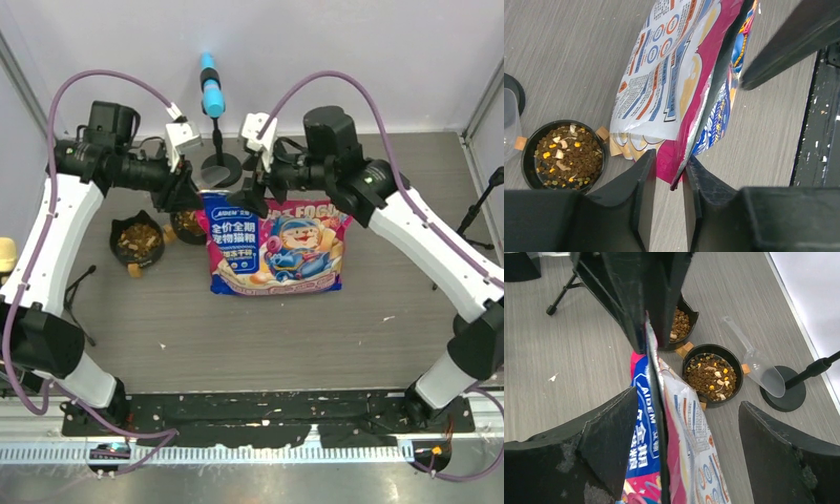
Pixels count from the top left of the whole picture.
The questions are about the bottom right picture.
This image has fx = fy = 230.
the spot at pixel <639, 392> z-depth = 8.2 inches
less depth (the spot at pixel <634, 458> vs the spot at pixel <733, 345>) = the spot at pixel <634, 458>
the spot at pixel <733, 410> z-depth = 19.0 inches
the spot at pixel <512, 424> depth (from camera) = 17.0 inches
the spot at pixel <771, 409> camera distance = 19.4 inches
